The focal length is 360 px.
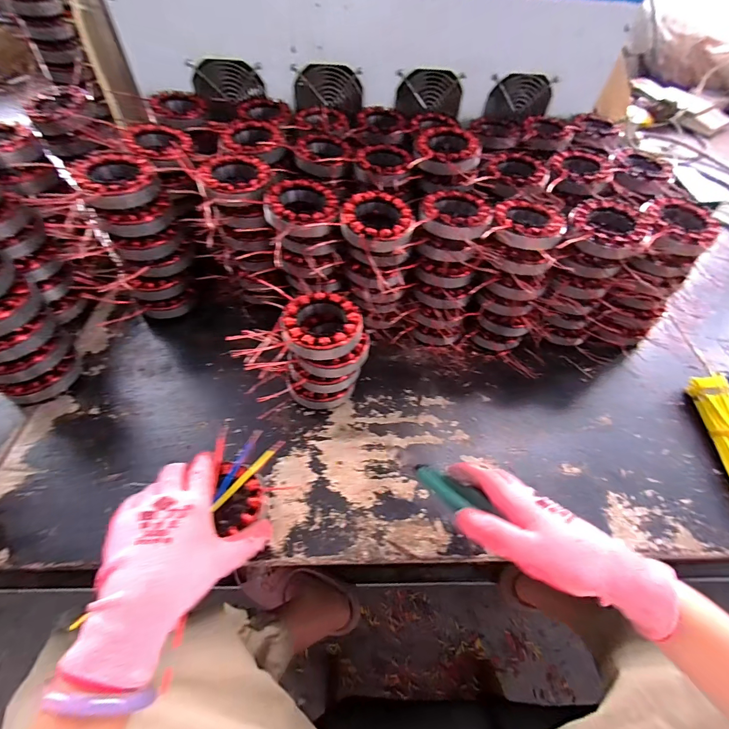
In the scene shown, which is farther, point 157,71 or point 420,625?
point 420,625

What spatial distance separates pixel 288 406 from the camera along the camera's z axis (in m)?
0.467

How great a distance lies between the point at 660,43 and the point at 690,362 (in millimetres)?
1239

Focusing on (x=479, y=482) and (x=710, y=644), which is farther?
(x=479, y=482)

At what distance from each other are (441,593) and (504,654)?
0.529 feet

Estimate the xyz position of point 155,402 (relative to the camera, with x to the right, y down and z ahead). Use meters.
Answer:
(-0.265, 0.048, 0.460)

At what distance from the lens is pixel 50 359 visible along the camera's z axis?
0.421 meters

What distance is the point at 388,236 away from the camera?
411 mm

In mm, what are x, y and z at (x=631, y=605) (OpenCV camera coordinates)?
(183, 165, 246)

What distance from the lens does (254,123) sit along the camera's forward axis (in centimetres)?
51.9

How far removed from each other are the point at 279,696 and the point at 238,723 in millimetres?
50

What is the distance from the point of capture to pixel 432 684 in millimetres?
725

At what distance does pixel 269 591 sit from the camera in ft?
2.088

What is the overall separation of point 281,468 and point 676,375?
22.90 inches

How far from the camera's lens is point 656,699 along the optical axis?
365mm

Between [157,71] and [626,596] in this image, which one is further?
[157,71]

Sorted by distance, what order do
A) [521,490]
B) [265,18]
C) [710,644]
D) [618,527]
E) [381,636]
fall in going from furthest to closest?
1. [381,636]
2. [265,18]
3. [618,527]
4. [521,490]
5. [710,644]

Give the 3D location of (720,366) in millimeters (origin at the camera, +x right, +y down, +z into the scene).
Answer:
(535, 4, 534)

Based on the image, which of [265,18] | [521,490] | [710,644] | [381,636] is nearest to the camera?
[710,644]

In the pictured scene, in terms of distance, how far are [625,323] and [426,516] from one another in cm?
41.7

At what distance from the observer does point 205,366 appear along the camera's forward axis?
0.506 m

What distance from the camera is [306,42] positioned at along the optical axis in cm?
53.9

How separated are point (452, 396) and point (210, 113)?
564 millimetres
